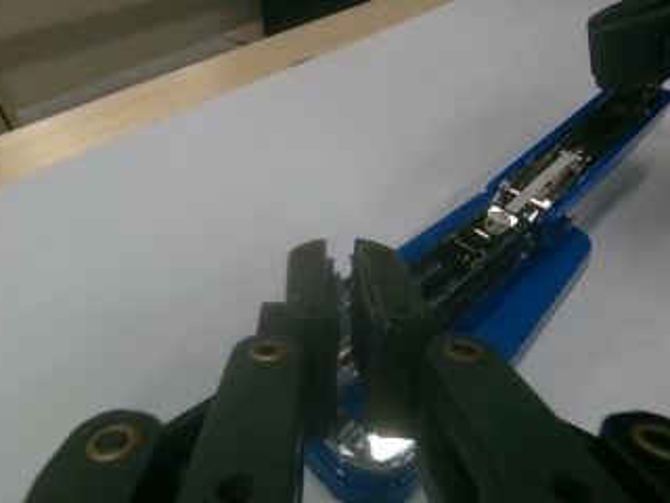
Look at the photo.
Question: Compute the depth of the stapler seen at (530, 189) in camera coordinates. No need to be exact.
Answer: About 0.17 m.

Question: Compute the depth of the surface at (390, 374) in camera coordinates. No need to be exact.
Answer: About 0.08 m.

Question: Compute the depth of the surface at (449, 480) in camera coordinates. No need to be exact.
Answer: About 0.07 m.

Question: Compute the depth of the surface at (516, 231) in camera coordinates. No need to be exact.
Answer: About 0.15 m.

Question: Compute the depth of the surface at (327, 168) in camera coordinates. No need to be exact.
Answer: About 0.23 m.

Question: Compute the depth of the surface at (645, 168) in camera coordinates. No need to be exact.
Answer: About 0.23 m.

